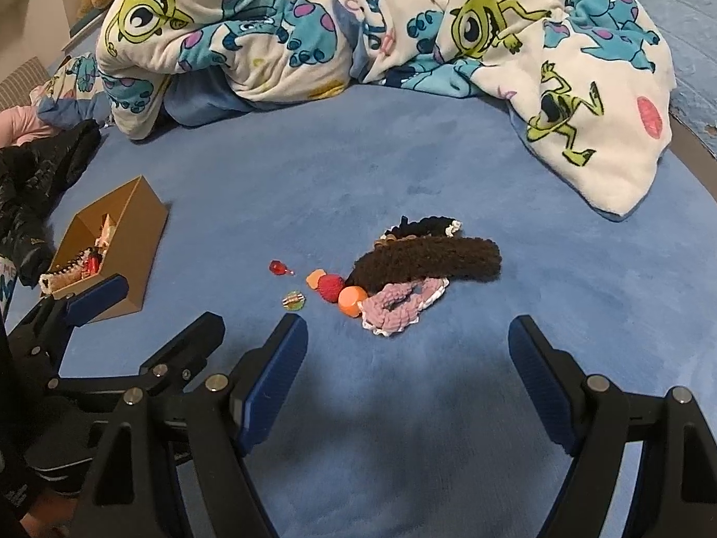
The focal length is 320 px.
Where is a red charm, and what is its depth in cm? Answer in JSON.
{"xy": [277, 267], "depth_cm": 29.7}
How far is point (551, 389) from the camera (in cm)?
7.7
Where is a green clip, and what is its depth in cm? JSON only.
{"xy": [294, 301], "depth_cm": 27.1}
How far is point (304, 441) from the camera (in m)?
0.192
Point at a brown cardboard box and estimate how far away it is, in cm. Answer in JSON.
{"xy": [134, 235], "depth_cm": 30.0}
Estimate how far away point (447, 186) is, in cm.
35.2
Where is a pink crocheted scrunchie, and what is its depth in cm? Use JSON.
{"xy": [402, 305], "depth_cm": 24.5}
